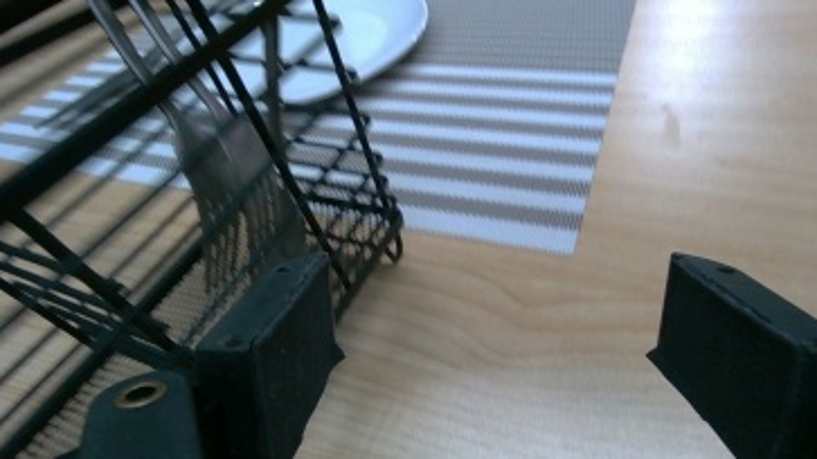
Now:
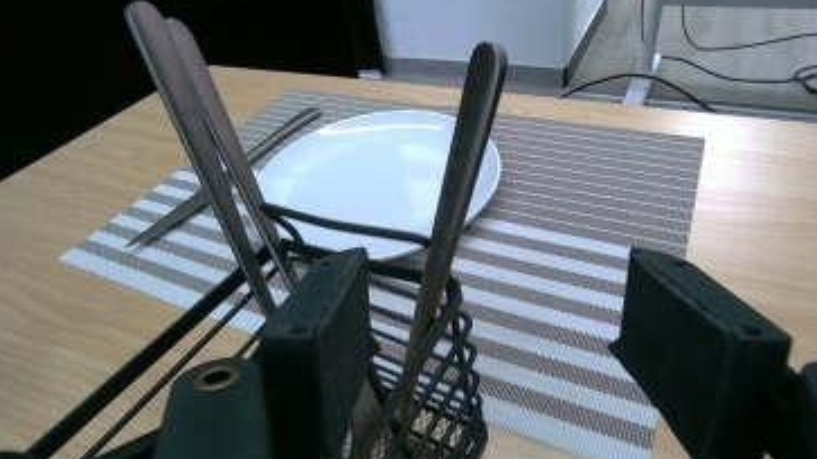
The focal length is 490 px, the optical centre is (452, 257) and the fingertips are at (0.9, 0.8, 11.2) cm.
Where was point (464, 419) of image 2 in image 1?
[377, 208]
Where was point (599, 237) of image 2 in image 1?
[532, 68]
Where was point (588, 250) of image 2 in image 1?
[520, 80]
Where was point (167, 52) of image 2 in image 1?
out of view
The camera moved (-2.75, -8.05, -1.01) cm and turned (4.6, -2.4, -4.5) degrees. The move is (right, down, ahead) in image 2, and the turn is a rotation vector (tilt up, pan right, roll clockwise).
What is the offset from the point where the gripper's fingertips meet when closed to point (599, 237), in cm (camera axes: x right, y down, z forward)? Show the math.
Match in image 1: (532, 68)
Lens distortion: small
With the camera's turn undone = (532, 68) rotated by (-4.6, 2.4, 4.5) degrees = (564, 118)
Parallax in y = 118 - 237 = -119 px
Pixels from centre = 118 - 257 = -139 px
Depth = (focal length × move down - pixels from centre × move ahead) / parallax = (490 × (-8.05) - (-139) × (-1.01)) / (-119) = (-3944.5 - 140.39) / (-119) = -4084.89 / (-119) = 34.3 cm
Right of the camera = (x - centre x) × depth / focal length = (599 - 452) × 34.3 / 490 = 10.3 cm
Down from the camera = (y - centre y) × depth / focal length = (237 - 257) × 34.3 / 490 = -1.4 cm
Offset = (right, down, depth) - fingertips = (10.3, -1.4, 34.3) - (0.9, 0.8, 11.2) = (9.4, -2.2, 23.1) cm
Is that point where the fingertips would close? no
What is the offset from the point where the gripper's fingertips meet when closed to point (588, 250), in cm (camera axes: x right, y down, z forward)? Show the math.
Match in image 1: (520, 80)
Lens distortion: small
With the camera's turn undone = (520, 80) rotated by (-4.6, 2.4, 4.5) degrees = (551, 129)
Parallax in y = 129 - 250 = -121 px
Pixels from centre = 129 - 257 = -128 px
Depth = (focal length × move down - pixels from centre × move ahead) / parallax = (490 × (-8.05) - (-128) × (-1.01)) / (-121) = (-3944.5 - 129.28) / (-121) = -4073.78 / (-121) = 33.7 cm
Right of the camera = (x - centre x) × depth / focal length = (588 - 452) × 33.7 / 490 = 9.4 cm
Down from the camera = (y - centre y) × depth / focal length = (250 - 257) × 33.7 / 490 = -0.5 cm
Offset = (right, down, depth) - fingertips = (9.4, -0.5, 33.7) - (0.9, 0.8, 11.2) = (8.5, -1.3, 22.5) cm
Is that point where the fingertips would close? no
